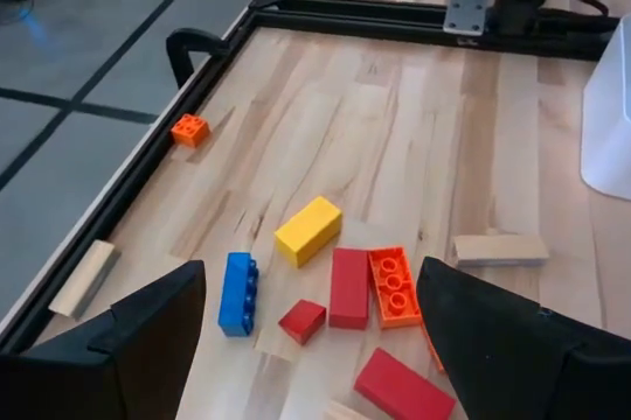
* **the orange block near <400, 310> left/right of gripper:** Right
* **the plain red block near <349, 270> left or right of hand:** Right
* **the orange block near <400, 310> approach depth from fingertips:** 16.2 cm
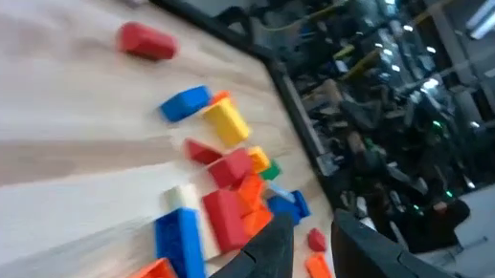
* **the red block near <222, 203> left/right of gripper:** Left
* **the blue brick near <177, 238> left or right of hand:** Left
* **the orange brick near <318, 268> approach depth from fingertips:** 31.7 cm
